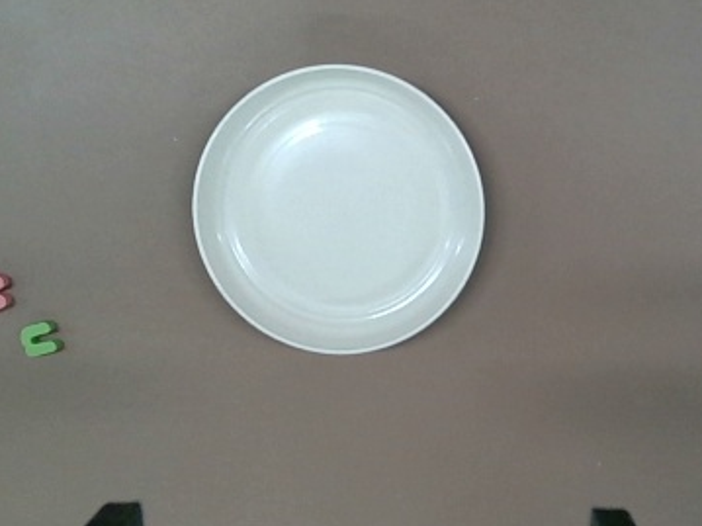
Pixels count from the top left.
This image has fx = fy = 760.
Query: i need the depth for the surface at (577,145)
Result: Approx. 52 centimeters.
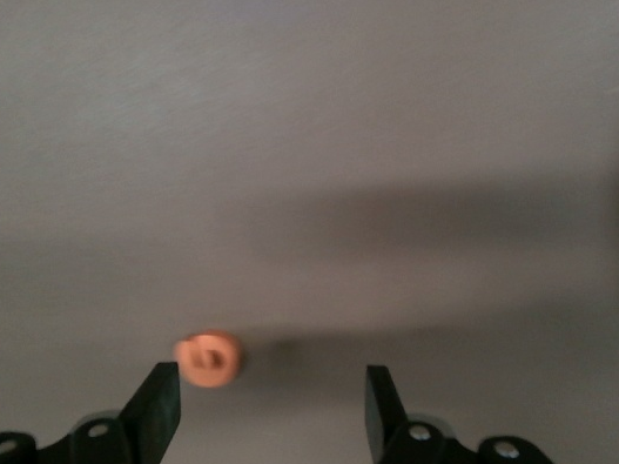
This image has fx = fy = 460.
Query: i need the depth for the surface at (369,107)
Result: Approx. 19 centimeters.
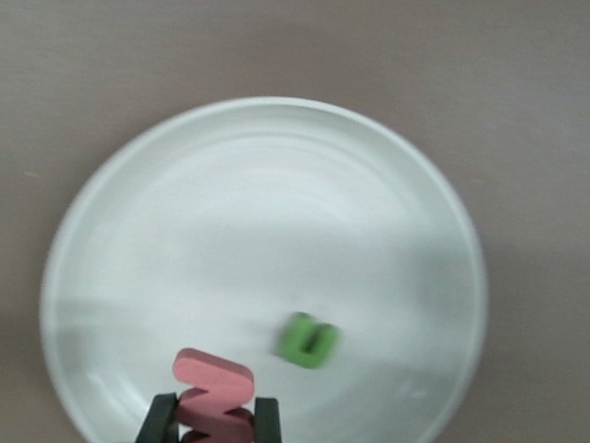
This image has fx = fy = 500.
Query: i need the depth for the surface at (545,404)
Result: Approx. 28 centimeters.
